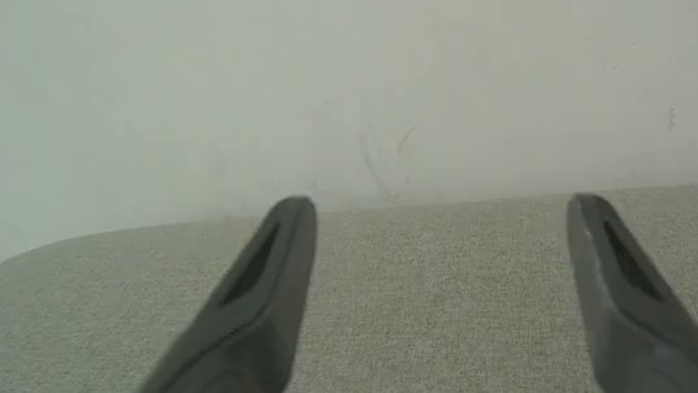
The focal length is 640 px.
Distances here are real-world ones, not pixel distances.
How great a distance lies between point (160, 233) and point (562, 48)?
331mm

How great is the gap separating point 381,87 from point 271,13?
104 millimetres

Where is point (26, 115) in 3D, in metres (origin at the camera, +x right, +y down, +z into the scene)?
(-0.283, -0.074, 0.613)

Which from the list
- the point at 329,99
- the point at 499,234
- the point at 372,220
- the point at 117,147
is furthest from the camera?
the point at 117,147

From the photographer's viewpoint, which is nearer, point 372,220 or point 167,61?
point 372,220

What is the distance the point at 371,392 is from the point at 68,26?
418mm

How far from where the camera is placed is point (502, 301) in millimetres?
322

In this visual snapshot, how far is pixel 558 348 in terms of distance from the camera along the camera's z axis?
28.3cm

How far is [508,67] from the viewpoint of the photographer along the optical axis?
483mm

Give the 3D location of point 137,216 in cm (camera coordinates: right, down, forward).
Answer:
(-19.8, 1.7, 65.5)

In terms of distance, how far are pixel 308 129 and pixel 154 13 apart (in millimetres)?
153

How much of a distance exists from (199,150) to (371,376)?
0.347 m

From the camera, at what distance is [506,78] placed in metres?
0.490

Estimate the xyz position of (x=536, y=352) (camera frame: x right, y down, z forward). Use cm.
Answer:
(8.4, 7.0, 28.5)

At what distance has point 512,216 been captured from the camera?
39.4 centimetres

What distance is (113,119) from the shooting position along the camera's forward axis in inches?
23.42

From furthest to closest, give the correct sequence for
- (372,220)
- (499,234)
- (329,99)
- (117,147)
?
(117,147)
(329,99)
(372,220)
(499,234)

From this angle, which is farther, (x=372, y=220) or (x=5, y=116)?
(x=5, y=116)

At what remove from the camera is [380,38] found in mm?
494

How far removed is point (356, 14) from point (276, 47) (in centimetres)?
7.4

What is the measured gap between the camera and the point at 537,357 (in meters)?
0.283

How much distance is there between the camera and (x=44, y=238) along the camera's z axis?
2.274ft

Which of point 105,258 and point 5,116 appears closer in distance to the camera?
point 105,258
